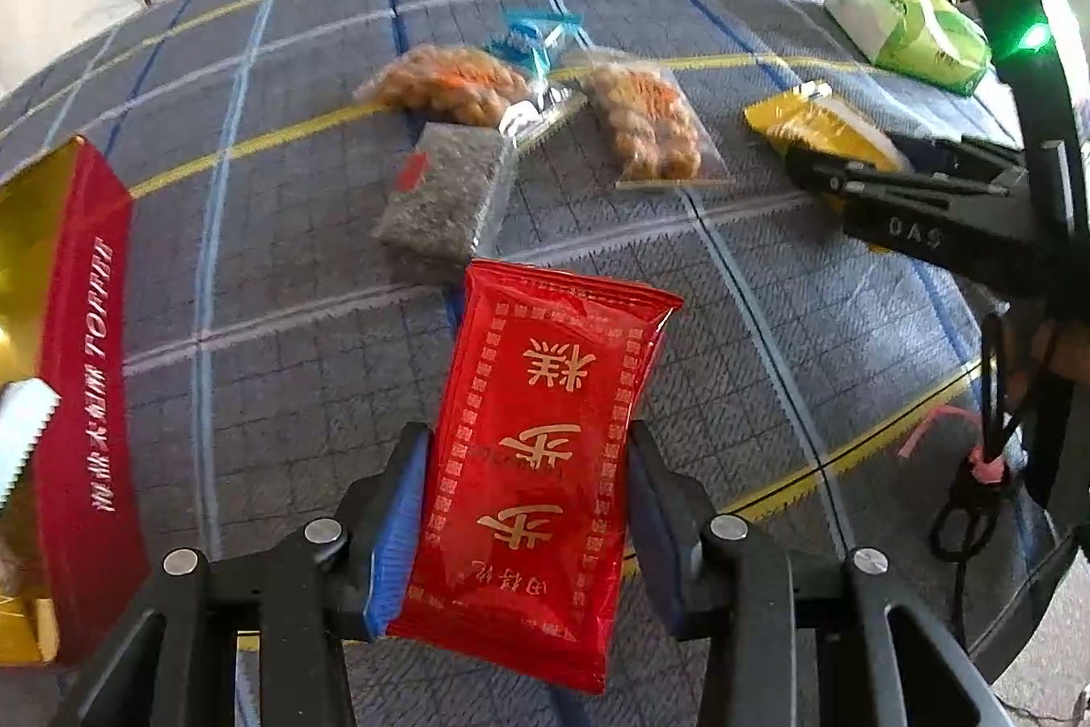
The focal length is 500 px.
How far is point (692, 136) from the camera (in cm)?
19.3
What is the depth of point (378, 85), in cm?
21.8
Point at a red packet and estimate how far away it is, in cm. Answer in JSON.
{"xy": [517, 569], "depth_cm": 9.2}
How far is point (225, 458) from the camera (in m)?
0.14
